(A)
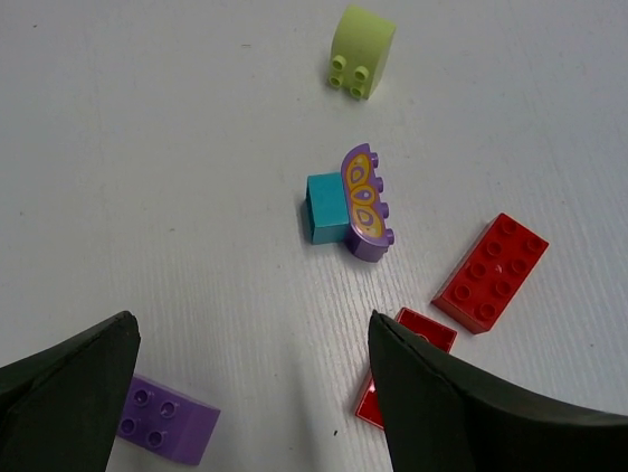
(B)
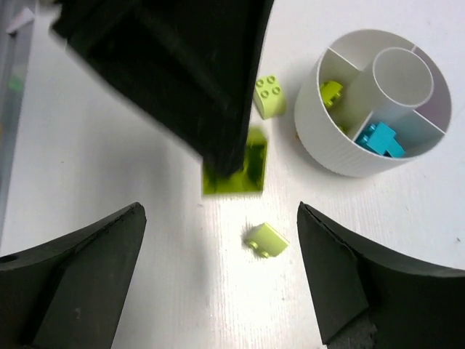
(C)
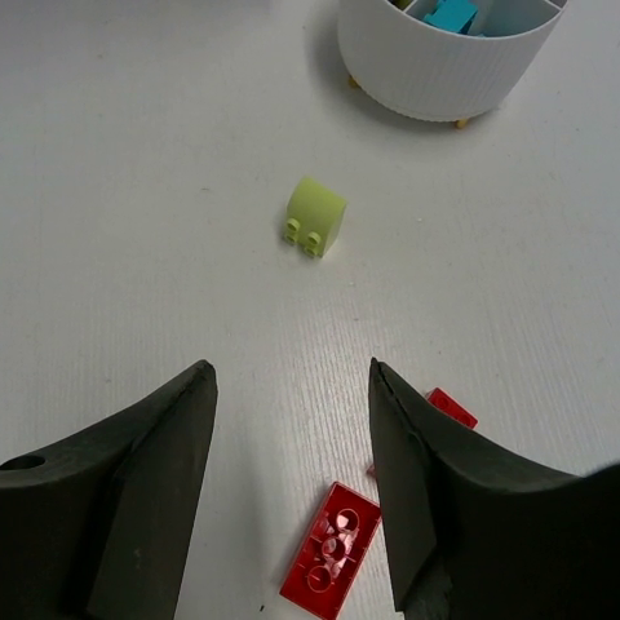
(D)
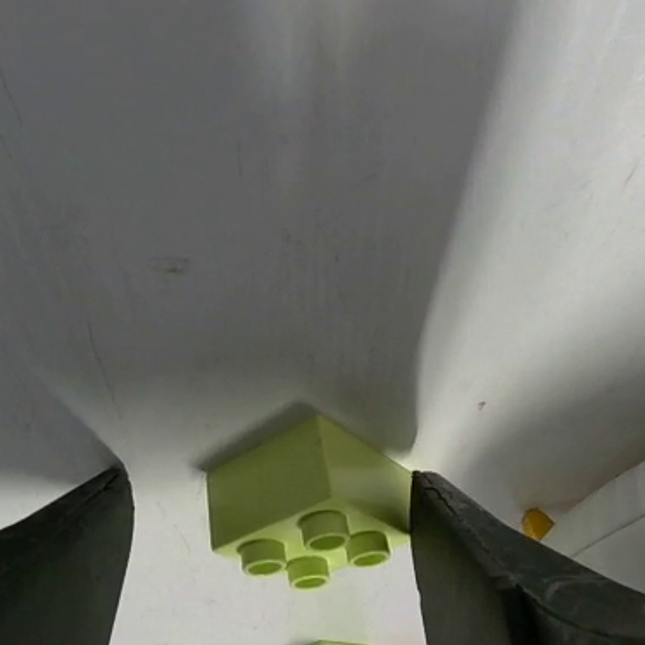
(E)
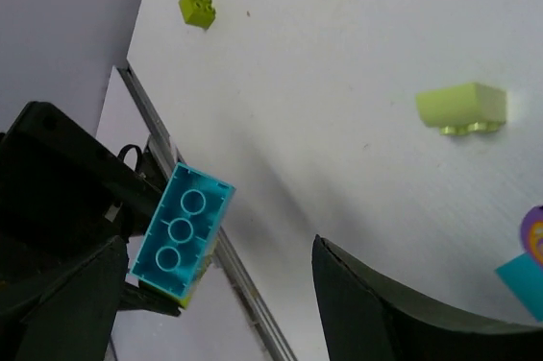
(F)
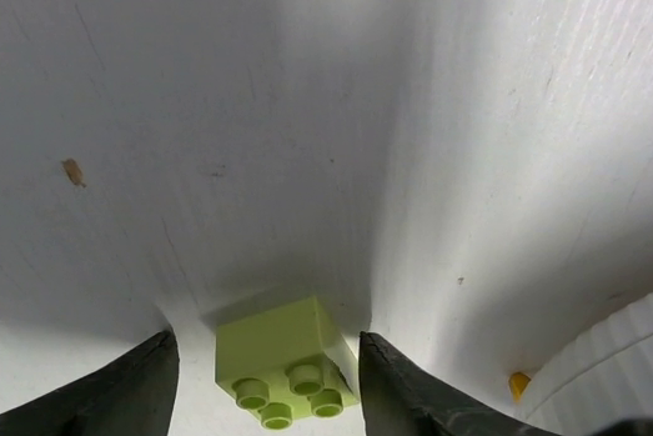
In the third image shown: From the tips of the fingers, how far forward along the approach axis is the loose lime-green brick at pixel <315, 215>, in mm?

164 millimeters

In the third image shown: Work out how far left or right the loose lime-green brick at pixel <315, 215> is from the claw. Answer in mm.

7 millimeters to the right

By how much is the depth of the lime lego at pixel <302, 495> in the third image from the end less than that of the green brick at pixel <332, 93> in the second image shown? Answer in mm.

166 millimeters

